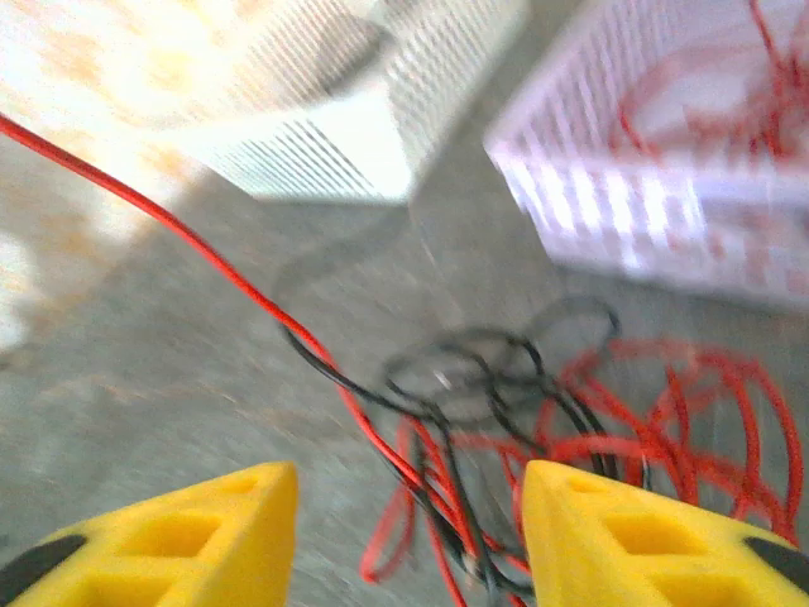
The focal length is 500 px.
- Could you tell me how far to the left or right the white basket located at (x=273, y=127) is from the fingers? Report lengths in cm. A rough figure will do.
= left 8
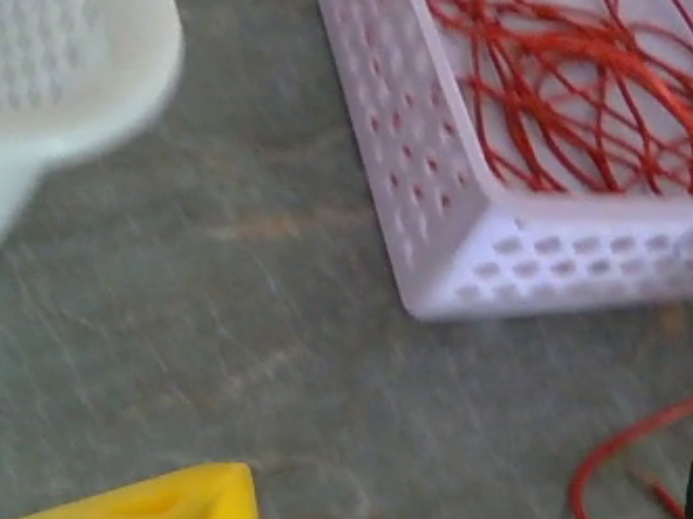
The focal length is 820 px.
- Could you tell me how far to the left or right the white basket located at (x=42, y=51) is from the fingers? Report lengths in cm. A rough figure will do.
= left 11
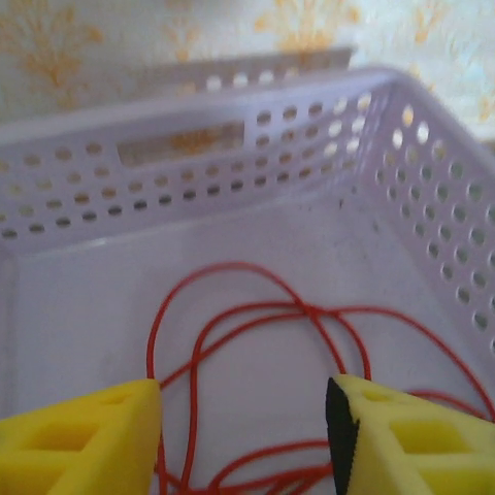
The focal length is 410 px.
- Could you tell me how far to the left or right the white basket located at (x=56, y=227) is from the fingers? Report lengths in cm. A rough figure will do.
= left 10
